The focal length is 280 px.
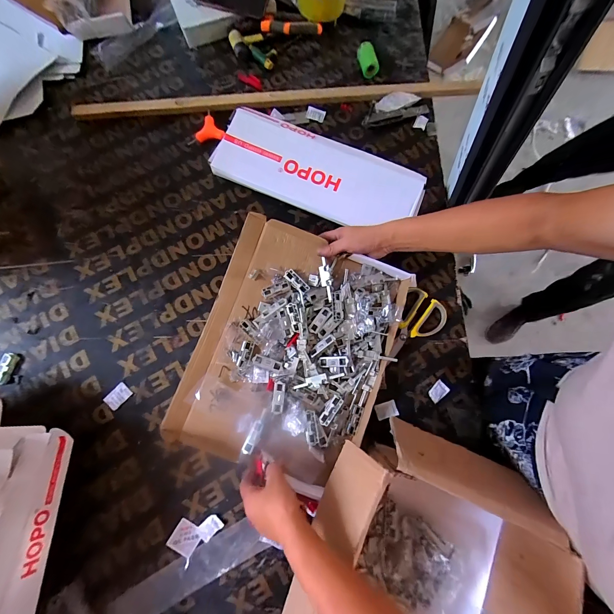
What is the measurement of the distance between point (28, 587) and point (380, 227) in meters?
0.716

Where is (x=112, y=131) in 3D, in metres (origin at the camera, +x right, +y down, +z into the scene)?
(-0.433, -0.391, 0.621)

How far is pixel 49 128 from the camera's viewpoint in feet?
2.037

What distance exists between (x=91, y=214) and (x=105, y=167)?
0.120m

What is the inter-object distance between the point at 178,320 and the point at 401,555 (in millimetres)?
529

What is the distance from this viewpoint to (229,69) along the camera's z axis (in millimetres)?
659

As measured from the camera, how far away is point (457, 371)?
0.533m

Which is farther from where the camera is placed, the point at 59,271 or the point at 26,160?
the point at 26,160

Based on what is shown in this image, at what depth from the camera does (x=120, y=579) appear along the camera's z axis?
465 millimetres

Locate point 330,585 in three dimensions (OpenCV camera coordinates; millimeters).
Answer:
(23, 272, 281)

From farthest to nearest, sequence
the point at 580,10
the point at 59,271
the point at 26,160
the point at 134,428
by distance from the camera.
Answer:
the point at 26,160 > the point at 59,271 > the point at 134,428 > the point at 580,10

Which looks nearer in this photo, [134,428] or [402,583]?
[402,583]

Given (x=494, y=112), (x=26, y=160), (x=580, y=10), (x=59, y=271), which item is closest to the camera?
(x=580, y=10)

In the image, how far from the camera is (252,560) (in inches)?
17.88

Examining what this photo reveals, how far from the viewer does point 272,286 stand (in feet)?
1.697

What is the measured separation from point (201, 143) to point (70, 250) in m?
0.347

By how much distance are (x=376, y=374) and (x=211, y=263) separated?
380 millimetres

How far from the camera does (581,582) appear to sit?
0.320m

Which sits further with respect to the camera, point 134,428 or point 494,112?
point 134,428

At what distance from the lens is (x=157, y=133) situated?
0.614m

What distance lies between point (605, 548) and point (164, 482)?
0.541 metres

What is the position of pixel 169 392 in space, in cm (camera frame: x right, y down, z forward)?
(-24.7, 15.3, 51.0)

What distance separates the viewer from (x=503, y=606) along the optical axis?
385mm
